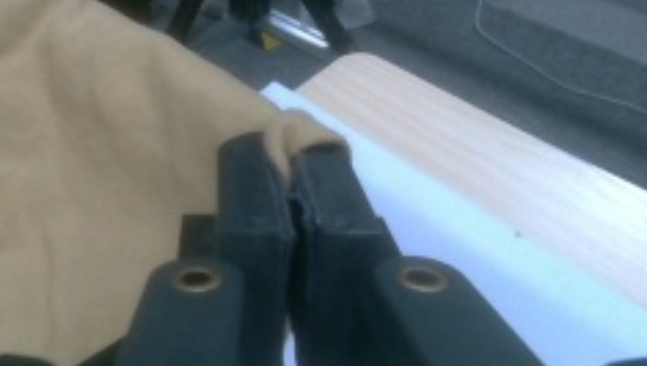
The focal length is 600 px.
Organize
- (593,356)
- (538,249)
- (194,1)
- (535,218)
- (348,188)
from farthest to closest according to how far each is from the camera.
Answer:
(194,1), (535,218), (538,249), (593,356), (348,188)

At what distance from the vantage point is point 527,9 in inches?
66.09

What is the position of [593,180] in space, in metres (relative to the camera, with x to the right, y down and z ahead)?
(0.178, -0.003, 0.439)

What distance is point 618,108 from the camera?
57.34 inches

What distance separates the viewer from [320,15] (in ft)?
4.743

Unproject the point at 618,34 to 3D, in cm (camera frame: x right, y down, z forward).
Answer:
(73.4, -38.1, 163.1)

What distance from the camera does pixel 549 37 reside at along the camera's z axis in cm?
160.9

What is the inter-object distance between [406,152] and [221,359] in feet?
1.297

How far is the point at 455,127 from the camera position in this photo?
464 mm

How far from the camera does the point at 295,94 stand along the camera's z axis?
45.2 centimetres

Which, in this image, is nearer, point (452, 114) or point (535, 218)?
point (535, 218)

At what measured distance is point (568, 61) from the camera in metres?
1.550

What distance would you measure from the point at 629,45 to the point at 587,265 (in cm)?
139.9

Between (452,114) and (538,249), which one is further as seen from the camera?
(452,114)

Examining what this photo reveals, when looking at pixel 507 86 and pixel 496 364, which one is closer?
pixel 496 364

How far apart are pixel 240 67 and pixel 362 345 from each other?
4.739 ft

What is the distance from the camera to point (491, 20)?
1.644 meters

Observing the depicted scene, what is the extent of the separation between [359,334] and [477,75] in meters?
1.496

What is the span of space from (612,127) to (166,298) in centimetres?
149.8

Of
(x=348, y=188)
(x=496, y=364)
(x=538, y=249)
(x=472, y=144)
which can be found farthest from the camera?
(x=472, y=144)

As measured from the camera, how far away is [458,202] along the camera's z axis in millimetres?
394

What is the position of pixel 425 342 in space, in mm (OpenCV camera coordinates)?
(10, 16, 63)

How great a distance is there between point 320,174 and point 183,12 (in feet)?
4.623
